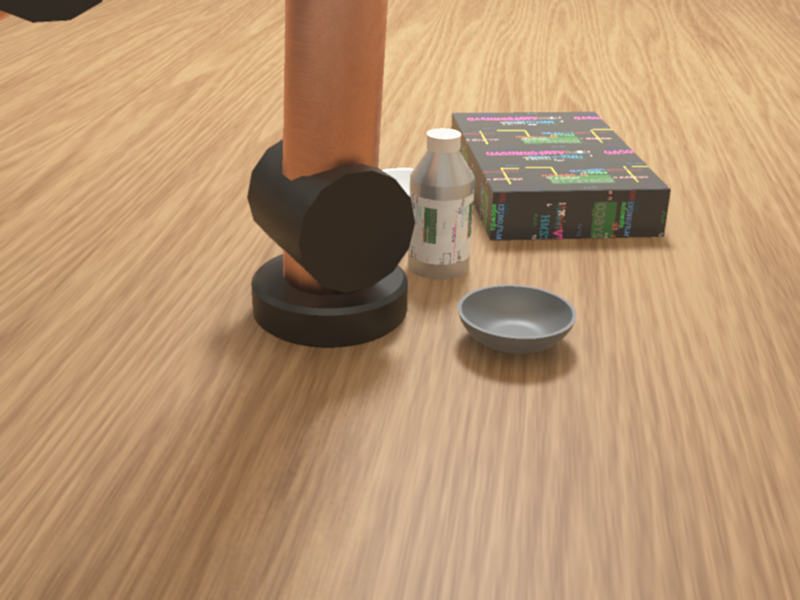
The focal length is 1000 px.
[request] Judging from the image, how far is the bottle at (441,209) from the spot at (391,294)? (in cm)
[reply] roughly 11.7 centimeters
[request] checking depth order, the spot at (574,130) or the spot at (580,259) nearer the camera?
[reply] The spot at (580,259), it seems.
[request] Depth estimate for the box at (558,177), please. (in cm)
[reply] It's 101.5 centimeters away.
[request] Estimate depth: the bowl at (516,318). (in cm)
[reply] It's roughly 83.5 centimeters from the lens.
